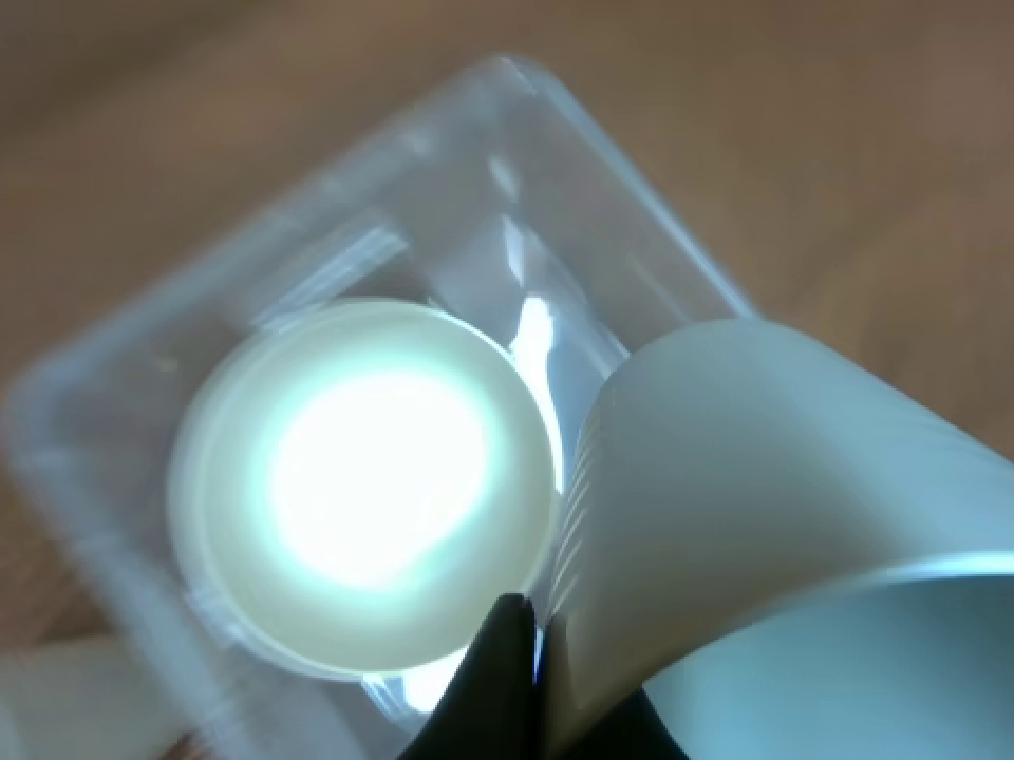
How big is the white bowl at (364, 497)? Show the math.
True size ≈ 17.4 cm
Opposite edges: (180, 564), (541, 420)
Size in pixels = √((541 - 180)² + (564 - 420)²) = 389 px
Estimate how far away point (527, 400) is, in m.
0.332
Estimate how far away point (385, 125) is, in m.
0.456
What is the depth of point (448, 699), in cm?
6.5
